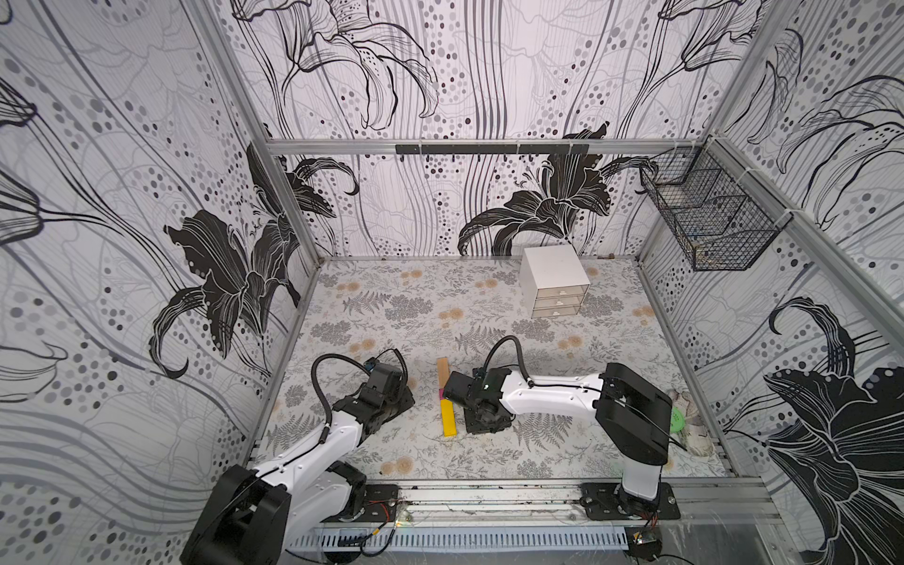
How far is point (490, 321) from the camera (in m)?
1.067
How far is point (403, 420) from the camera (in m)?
0.879
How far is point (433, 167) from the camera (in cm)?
101.3
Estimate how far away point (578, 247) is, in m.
1.248
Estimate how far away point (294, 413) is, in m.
0.893
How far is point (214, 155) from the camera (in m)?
0.767
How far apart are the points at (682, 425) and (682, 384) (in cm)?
15.3
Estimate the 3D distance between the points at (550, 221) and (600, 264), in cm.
24.4
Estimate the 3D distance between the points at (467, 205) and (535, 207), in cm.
22.4
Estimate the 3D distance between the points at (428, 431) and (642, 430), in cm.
53.6
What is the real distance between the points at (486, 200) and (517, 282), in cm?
29.2
